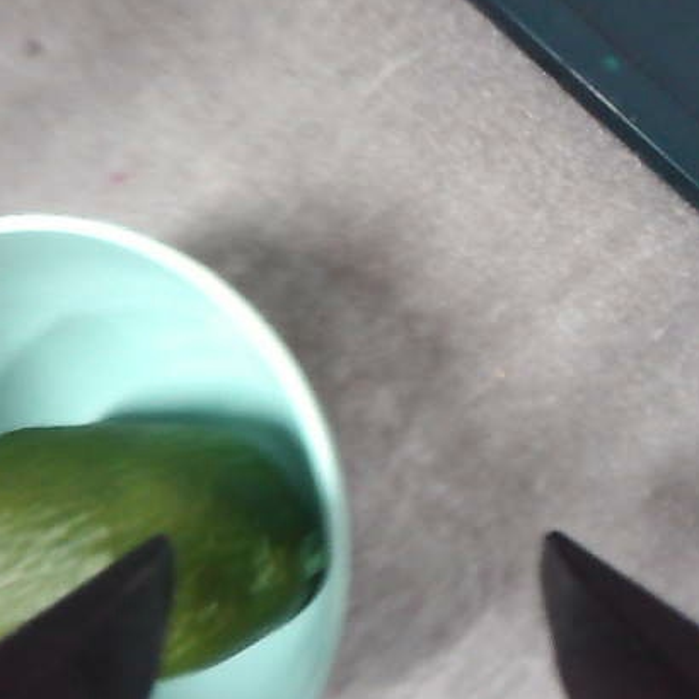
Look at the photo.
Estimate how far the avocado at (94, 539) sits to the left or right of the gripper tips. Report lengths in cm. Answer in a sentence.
The left/right displacement of the avocado at (94, 539) relative to the tool tip is 4.8cm to the left.
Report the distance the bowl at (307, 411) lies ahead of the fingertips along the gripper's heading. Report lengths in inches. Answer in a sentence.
Counting only the direction the gripper points, the bowl at (307, 411) is ahead of the jaw tips by 0.6in.
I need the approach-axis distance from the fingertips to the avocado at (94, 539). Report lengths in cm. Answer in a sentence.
The forward offset of the avocado at (94, 539) from the gripper's fingertips along the approach axis is 1.6cm.
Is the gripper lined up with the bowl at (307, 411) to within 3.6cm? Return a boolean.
true
